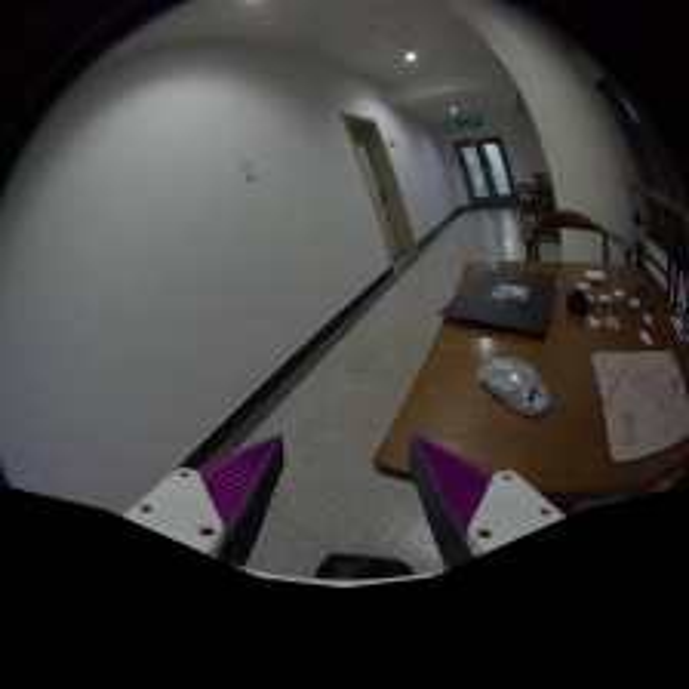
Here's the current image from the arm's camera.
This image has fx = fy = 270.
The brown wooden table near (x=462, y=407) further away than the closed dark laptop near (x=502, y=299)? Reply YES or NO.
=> NO
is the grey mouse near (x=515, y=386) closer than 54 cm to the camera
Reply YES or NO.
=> YES
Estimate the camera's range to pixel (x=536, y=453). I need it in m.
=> It's about 0.230 m away.
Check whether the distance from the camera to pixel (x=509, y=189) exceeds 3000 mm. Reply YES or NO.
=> YES
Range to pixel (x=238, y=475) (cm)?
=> I'd estimate 10.0 cm.
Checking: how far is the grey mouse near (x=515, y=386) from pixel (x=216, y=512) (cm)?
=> They're about 35.4 cm apart.
